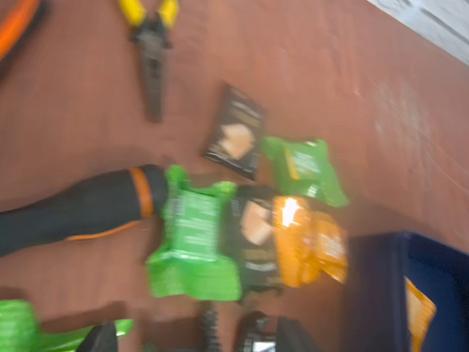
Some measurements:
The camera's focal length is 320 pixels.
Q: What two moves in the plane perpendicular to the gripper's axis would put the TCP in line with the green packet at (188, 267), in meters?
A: 0.008 m to the left, 0.079 m down
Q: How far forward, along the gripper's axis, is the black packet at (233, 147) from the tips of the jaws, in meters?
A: 0.182 m
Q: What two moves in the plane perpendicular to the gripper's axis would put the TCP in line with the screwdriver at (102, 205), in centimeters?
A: 5.8 cm to the left, 2.7 cm down
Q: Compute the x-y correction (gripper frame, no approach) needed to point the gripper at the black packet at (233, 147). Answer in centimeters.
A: 2.8 cm to the right, 3.5 cm down
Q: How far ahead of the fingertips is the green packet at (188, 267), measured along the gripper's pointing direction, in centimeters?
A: 9.9 cm
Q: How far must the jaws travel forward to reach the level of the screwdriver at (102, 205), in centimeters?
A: 9.4 cm
